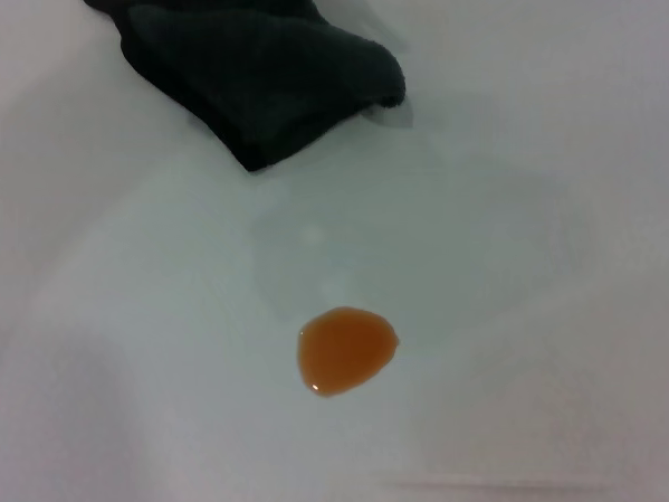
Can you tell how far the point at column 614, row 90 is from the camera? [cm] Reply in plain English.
The distance from the camera to the point at column 614, row 90 is 33 centimeters.
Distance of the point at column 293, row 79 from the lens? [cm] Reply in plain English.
The point at column 293, row 79 lies at roughly 30 centimeters from the camera.
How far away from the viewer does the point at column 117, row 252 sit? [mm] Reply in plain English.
In camera coordinates, the point at column 117, row 252 has a depth of 284 millimeters.
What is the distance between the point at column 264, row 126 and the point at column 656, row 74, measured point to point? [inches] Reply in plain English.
distance from the point at column 264, row 126 to the point at column 656, row 74 is roughly 8 inches
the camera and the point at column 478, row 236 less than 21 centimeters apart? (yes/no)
no
